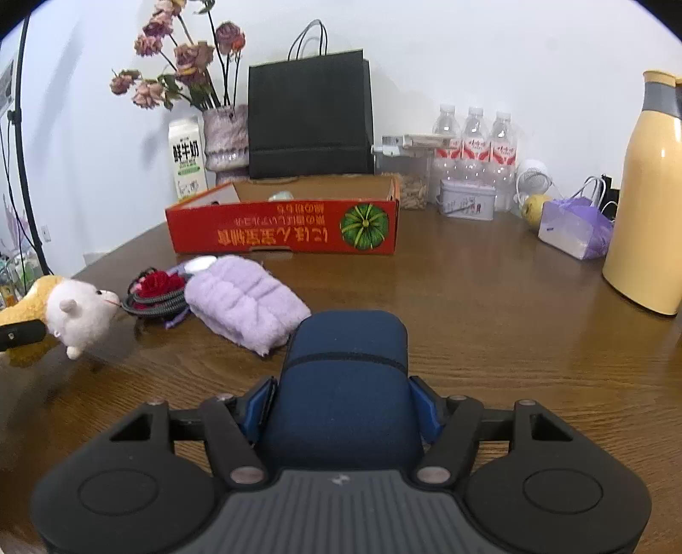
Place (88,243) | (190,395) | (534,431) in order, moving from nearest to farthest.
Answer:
(534,431)
(190,395)
(88,243)

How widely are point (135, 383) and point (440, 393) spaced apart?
22.5 cm

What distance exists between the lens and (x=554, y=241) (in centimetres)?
42.4

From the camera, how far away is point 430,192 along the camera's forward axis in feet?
1.99

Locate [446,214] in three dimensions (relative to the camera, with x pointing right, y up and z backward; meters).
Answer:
(0.196, 0.176, -0.558)

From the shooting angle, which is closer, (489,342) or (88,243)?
(489,342)

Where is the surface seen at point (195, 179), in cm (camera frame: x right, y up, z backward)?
(-33.1, 28.9, -61.7)

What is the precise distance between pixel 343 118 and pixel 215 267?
0.44 meters

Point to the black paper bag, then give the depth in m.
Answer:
(307,114), 0.541 m

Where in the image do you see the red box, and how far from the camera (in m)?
(283,227), 0.390 m

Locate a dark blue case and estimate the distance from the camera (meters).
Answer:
(345, 383), 0.116 meters

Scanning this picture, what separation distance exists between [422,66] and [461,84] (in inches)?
3.67

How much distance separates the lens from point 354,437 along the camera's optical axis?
0.317 ft

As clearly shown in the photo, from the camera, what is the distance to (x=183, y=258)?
1.376ft

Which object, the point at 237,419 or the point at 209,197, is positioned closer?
the point at 237,419

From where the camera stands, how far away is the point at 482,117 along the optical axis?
21.37 inches

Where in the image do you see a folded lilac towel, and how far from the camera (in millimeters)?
[245, 300], 224 millimeters

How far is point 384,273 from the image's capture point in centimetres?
34.8

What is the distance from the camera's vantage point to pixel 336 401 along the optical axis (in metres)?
0.11

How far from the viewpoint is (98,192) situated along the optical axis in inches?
34.10

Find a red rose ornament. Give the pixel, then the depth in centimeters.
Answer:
(159, 285), 27.8 centimeters

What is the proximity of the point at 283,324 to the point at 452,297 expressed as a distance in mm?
169
